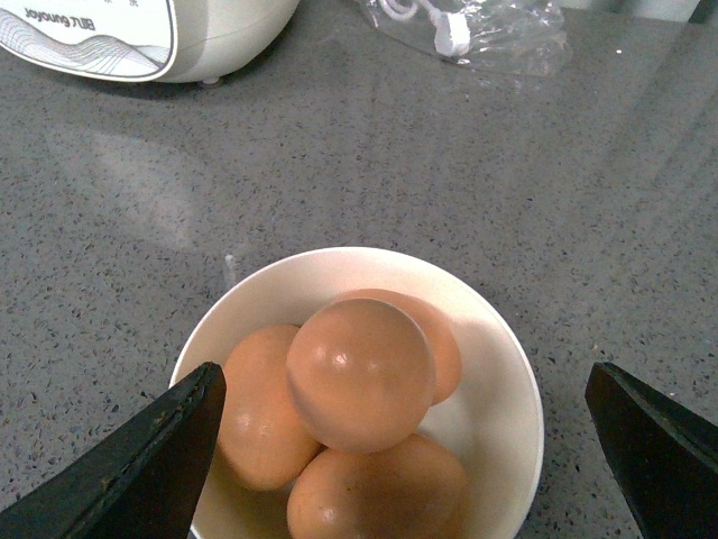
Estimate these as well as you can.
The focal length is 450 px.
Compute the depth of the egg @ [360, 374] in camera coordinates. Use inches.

4.3 in.

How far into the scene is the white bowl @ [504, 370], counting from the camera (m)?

0.156 m.

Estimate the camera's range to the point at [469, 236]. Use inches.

9.9 in.

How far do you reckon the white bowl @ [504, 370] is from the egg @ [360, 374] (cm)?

6.9 cm.

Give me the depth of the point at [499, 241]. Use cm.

25.0 cm.

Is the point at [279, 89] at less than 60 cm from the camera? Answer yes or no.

Yes.

